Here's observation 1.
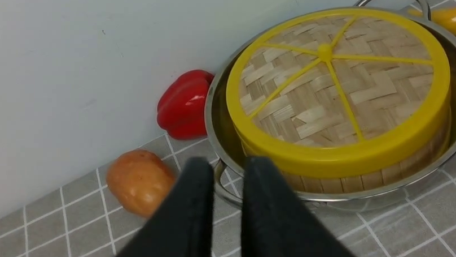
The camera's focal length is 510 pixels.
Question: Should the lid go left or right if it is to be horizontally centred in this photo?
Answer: left

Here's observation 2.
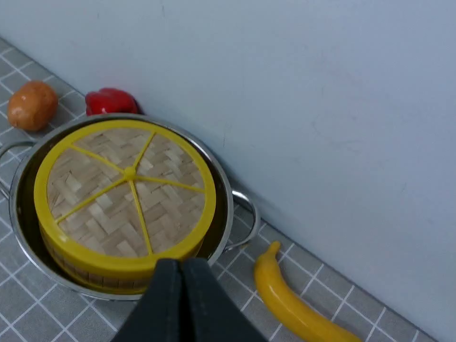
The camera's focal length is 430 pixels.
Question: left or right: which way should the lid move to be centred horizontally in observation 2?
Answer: right

